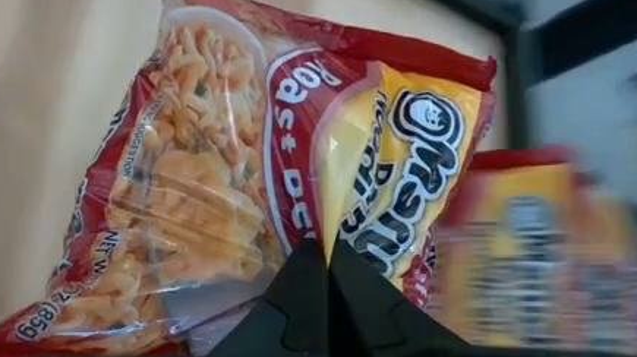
(1) Between the spot at pixel x=32, y=37 and the spot at pixel x=95, y=247, how far is it (millimeters)? Just the number.
Solution: 170
(2) What depth does the camera see the spot at pixel x=344, y=53 at (millimeters)? Just the number.
Solution: 129
(3) From the camera, how far is the spot at pixel x=32, y=37 (millimeters)? Just the number.
Solution: 223
